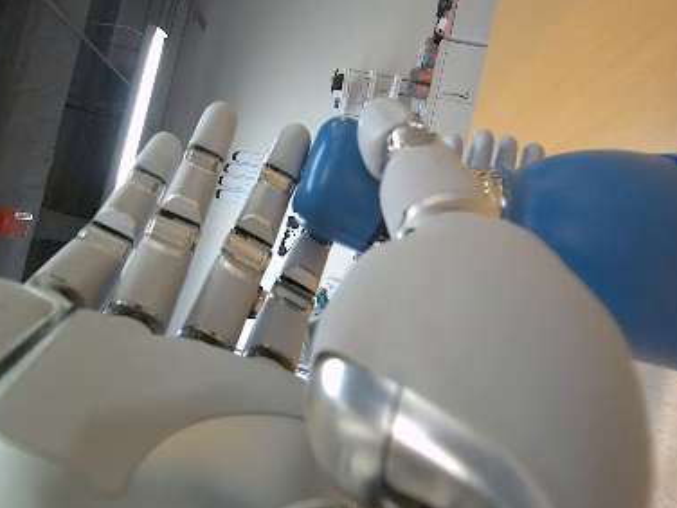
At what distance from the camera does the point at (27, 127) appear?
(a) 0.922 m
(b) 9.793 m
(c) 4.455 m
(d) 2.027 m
d
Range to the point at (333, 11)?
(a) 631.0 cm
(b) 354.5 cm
b
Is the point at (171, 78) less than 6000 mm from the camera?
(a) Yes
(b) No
a
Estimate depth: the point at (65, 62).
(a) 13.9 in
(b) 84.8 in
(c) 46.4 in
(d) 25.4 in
b
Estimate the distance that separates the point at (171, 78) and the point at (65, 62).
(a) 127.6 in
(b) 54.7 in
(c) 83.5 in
b
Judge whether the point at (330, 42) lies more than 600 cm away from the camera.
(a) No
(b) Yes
a
